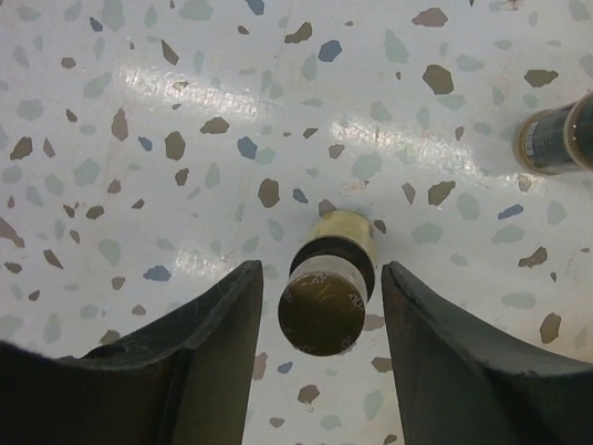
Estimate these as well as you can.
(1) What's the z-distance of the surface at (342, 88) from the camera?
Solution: Roughly 0.276 metres.
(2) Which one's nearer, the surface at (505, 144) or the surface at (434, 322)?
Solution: The surface at (434, 322).
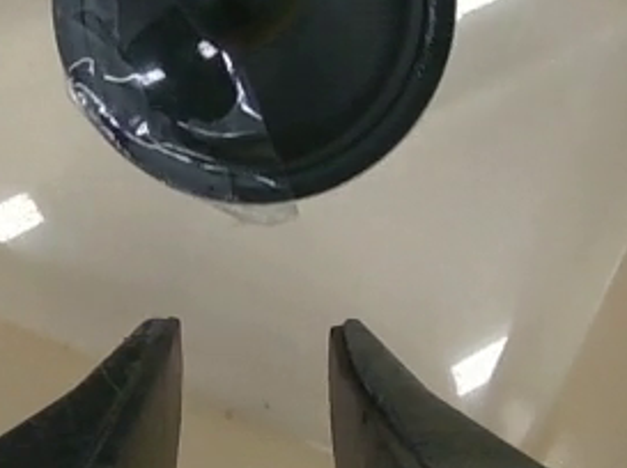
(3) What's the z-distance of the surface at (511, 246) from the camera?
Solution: Roughly 0.253 metres.
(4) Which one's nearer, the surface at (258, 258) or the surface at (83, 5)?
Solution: The surface at (83, 5).
